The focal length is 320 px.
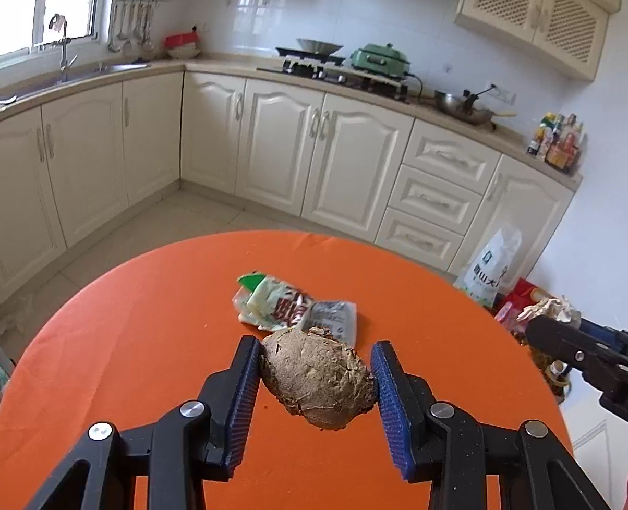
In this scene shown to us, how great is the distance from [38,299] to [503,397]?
1611 millimetres

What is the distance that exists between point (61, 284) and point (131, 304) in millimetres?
1291

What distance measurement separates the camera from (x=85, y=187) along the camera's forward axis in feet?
4.101

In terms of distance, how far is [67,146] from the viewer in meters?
1.056

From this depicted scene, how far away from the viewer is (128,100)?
128.3 centimetres

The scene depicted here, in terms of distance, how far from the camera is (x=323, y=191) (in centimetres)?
167.2

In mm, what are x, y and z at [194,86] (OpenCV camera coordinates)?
(-667, -944, 1588)

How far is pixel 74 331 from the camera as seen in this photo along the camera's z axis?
10.01 inches

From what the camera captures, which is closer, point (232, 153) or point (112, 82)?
point (112, 82)

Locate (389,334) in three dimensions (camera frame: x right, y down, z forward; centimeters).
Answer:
(8.0, 8.4, 33.9)

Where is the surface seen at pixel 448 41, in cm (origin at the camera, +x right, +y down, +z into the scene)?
(77.6, -125.8, 152.2)

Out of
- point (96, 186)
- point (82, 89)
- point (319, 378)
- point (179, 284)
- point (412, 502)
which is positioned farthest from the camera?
point (96, 186)

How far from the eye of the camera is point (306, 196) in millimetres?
1724

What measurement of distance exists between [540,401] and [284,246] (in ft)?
1.232

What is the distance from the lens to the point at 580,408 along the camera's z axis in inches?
23.96

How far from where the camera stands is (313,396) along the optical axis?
0.099 metres

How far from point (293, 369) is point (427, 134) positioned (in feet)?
4.776

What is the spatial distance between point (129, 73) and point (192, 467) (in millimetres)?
1690

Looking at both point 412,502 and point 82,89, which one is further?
point 82,89

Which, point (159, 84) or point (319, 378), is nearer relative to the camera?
point (319, 378)

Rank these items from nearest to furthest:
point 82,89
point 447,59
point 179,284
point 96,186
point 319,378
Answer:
point 319,378, point 179,284, point 82,89, point 96,186, point 447,59

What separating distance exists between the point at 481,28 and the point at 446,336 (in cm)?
182.0

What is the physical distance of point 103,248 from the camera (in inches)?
55.37
